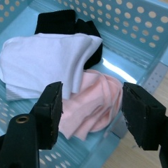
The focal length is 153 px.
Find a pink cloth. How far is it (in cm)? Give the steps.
Pixel: (88, 113)
Edge pixels: (67, 138), (112, 77)
Size in pixels = √((112 - 67)² + (138 - 77)²) = 76 px
Physical size ≈ 10.4 cm
Distance = focal length · physical size / size in pixels = 153 · 10.4 / 76 = 20.9 cm
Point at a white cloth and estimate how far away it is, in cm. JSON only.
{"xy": [43, 63], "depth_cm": 21.7}
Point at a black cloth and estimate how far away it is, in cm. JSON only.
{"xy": [59, 23], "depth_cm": 25.8}
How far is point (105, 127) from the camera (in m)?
0.202
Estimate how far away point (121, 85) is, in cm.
21.1
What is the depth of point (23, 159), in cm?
4.8
